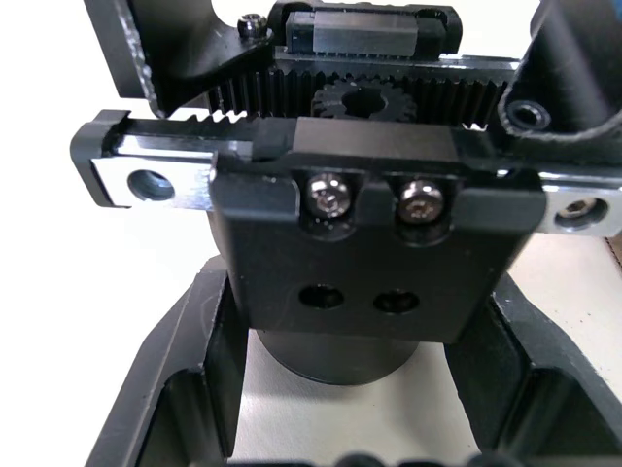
From the camera's viewpoint, the closer of point 292,406 and point 285,271 is point 285,271.
Point 445,64 appears at a camera distance of 6.7cm.
Of point 209,95 and point 39,354, the one with the larger depth is point 39,354.
From point 277,441 to point 292,406 it is 0.8cm.
The 3D distance between point 445,64 and point 271,59 comes to 3.1cm.
The distance between the lens and point 271,59 is 6.6cm.
